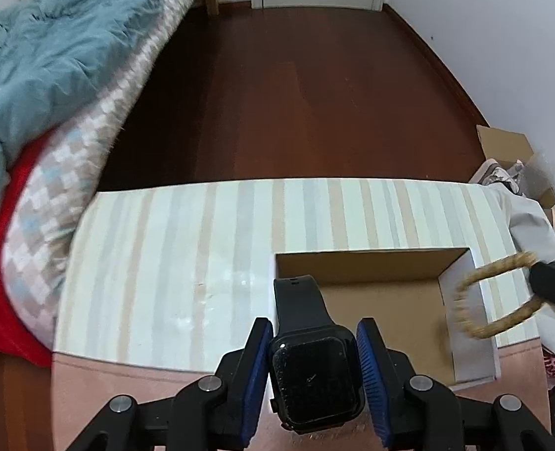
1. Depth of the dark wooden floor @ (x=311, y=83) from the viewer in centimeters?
~120.1 centimetres.
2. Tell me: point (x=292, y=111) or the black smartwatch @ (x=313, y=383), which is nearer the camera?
The black smartwatch @ (x=313, y=383).
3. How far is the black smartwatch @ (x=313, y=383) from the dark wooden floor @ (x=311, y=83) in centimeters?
~129.6 centimetres.
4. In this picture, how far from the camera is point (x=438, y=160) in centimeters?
~97.3 centimetres.
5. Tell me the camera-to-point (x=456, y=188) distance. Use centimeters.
~35.1 centimetres.
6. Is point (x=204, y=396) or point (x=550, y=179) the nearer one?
Point (x=204, y=396).
